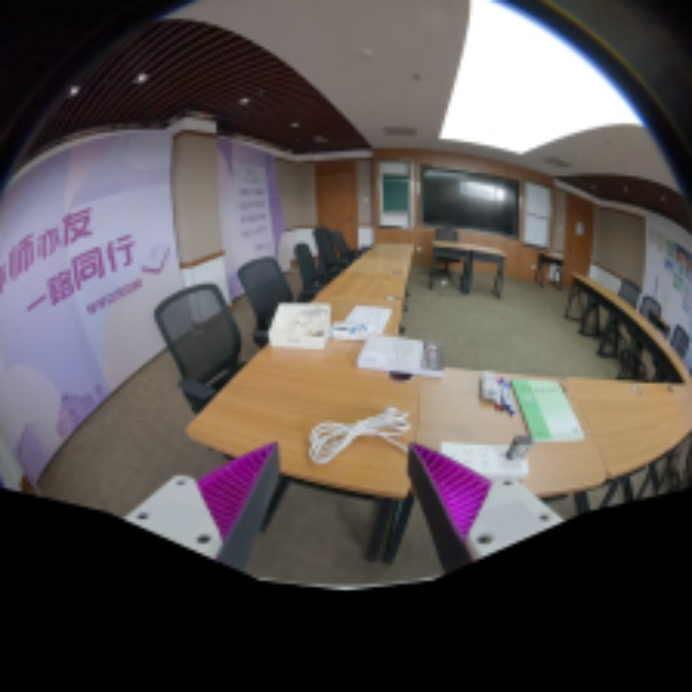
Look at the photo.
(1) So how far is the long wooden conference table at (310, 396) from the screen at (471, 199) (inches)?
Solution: About 227.2 in.
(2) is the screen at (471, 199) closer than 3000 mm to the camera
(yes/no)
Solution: no
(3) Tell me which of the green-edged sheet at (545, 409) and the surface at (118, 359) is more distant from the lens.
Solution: My answer is the surface at (118, 359).
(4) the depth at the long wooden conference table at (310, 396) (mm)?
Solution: Approximately 762 mm.
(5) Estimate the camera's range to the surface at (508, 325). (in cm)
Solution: Depth: 291.0 cm.
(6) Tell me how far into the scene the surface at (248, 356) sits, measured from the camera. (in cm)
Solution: I'd say 242.2 cm.
